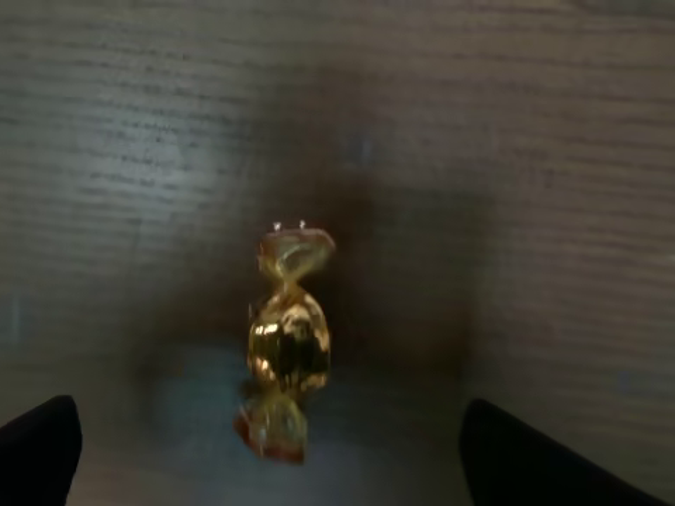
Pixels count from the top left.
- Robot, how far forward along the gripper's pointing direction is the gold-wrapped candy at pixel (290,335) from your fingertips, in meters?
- 0.011m.
